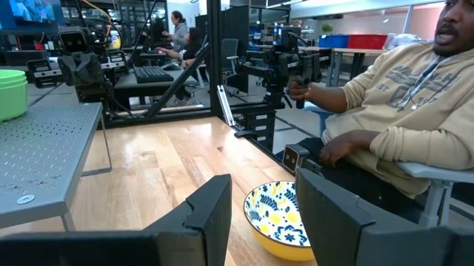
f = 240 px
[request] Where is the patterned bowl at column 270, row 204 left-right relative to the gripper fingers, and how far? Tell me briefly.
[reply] Roughly 0.033 m to the right.
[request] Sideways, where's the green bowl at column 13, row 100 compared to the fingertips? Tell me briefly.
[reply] Just about 0.329 m to the left.
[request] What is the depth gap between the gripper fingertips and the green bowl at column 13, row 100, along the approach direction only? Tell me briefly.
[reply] I'd say 0.233 m.
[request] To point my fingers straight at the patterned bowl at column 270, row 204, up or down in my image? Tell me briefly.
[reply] Move the hand down.
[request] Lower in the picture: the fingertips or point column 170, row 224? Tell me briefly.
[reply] Point column 170, row 224 is lower in the picture.
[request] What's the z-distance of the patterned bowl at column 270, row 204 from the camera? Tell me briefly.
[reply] Approximately 0.334 m.
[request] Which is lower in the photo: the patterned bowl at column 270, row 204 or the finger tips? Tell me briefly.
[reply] In the photo, the patterned bowl at column 270, row 204 appears lower than the finger tips.
